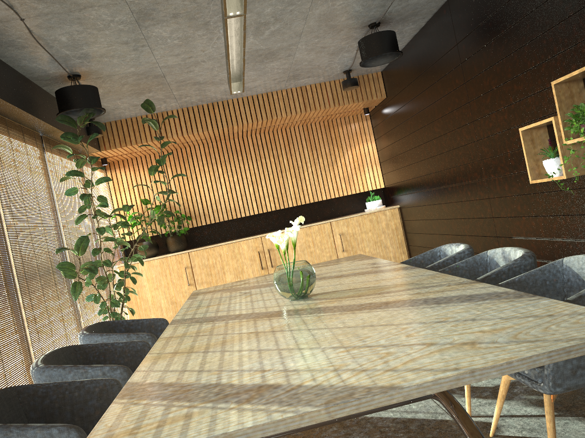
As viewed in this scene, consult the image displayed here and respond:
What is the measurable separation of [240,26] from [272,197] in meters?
5.70

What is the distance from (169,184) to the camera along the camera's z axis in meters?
9.24

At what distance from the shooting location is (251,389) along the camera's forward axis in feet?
5.75

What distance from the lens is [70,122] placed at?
5.44 meters

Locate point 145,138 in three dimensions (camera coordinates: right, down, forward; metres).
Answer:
(-2.29, -1.25, 7.90)

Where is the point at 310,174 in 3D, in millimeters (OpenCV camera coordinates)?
(331, -824, 9310)

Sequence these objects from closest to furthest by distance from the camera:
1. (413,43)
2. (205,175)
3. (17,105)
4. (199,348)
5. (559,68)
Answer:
(199,348)
(559,68)
(17,105)
(413,43)
(205,175)

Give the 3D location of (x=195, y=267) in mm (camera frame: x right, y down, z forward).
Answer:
(-1619, 817, 8472)

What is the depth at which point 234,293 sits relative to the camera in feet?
14.4

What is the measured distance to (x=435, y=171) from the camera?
698 centimetres

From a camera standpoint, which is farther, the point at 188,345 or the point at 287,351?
the point at 188,345

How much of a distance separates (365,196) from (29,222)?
601cm

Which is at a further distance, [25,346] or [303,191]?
[303,191]

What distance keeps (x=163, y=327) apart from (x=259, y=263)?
13.6ft

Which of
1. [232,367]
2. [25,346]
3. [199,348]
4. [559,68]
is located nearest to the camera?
[232,367]

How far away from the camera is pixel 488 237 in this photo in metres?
5.88

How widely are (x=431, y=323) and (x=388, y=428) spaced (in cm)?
151

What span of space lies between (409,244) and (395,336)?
6.86 metres

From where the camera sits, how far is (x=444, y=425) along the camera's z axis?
3.17m

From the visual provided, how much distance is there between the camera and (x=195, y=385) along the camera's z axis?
6.35 feet

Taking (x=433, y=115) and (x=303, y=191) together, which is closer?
(x=433, y=115)

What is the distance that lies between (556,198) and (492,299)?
2.67 metres

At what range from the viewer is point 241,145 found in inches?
362
